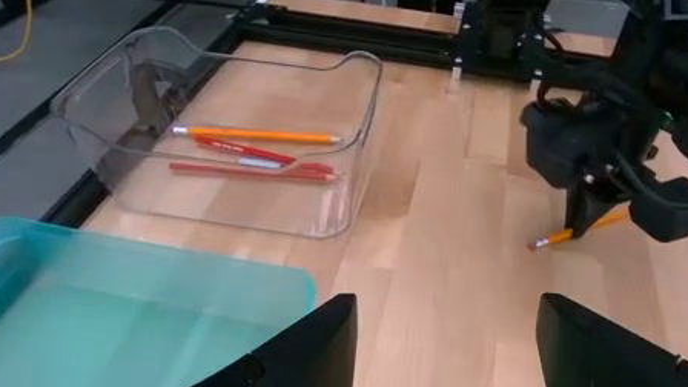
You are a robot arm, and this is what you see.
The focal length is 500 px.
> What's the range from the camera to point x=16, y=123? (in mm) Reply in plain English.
Point x=16, y=123 has a depth from the camera of 2096 mm.
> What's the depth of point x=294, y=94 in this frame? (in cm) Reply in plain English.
The distance between the lens and point x=294, y=94 is 65.2 cm.
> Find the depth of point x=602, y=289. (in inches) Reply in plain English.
The estimated depth of point x=602, y=289 from the camera is 16.4 in.
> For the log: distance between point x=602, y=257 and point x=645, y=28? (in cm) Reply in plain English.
The segment joining point x=602, y=257 and point x=645, y=28 has a length of 21.4 cm.
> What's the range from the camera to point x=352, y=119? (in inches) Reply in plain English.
Relative to the camera, point x=352, y=119 sits at a depth of 24.1 in.
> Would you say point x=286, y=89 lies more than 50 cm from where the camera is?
Yes
